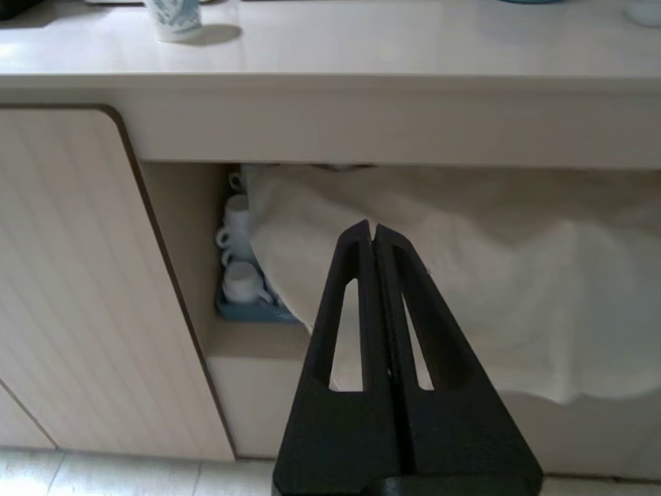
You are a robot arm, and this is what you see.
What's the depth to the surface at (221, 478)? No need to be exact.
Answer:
Around 106 centimeters.
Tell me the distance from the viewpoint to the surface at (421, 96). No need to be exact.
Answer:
It's about 49 centimeters away.
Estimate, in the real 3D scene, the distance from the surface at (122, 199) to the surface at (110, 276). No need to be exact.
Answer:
Straight line: 15 centimeters.
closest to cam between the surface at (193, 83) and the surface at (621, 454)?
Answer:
The surface at (193, 83) sits closer.
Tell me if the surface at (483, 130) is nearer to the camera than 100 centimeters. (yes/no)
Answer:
Yes
